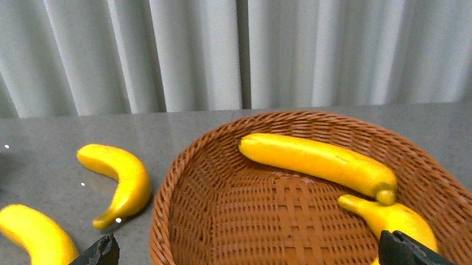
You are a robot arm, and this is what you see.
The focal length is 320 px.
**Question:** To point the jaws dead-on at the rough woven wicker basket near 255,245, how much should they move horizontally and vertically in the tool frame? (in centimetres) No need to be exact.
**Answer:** Right 3 centimetres / down 14 centimetres

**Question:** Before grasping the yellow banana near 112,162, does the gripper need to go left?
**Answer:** Yes

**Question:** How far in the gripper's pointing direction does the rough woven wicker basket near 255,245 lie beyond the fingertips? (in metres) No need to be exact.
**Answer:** 0.15 metres

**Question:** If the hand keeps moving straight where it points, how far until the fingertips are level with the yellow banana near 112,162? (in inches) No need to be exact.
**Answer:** 11 inches

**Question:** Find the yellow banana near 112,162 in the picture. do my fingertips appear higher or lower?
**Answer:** Lower

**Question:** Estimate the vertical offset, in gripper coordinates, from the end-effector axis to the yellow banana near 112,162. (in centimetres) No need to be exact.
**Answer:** Down 13 centimetres

